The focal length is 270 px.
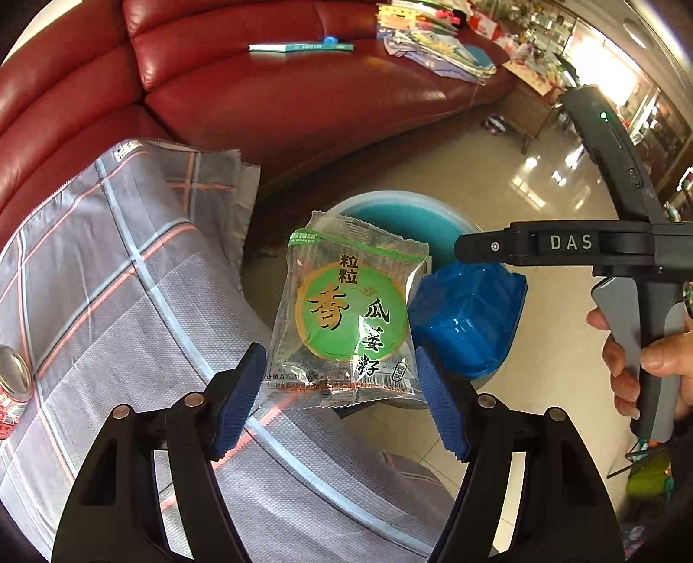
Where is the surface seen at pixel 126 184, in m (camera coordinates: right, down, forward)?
(-0.220, -0.101, 0.197)

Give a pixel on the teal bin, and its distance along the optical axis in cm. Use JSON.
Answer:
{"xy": [403, 217], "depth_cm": 30.9}

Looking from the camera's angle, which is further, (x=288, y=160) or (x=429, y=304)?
(x=288, y=160)

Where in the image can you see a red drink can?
[13, 390]

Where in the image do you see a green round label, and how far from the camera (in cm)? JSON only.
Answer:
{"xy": [349, 318], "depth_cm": 11.0}

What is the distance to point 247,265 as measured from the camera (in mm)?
699

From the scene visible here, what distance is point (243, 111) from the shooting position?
384 millimetres

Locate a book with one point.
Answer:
(299,46)

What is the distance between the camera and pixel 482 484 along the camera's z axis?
4.0cm

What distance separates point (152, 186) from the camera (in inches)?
7.77

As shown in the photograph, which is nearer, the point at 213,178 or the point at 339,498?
the point at 339,498

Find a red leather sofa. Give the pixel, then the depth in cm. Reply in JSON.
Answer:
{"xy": [260, 100], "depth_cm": 40.4}

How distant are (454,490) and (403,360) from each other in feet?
2.24

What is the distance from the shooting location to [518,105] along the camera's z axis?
106.3cm

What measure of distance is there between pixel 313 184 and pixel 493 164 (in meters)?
1.14

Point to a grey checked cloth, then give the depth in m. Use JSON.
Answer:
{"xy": [130, 277], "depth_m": 0.156}

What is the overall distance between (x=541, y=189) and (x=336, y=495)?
168.3cm

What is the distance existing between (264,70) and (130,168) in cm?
46.9

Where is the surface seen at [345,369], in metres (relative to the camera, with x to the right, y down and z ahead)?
(0.003, 0.036, 0.106)

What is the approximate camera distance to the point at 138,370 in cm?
12.9

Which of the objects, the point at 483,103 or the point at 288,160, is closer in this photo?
the point at 288,160

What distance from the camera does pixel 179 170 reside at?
0.975 feet

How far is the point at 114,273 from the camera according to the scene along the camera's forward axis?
0.511ft
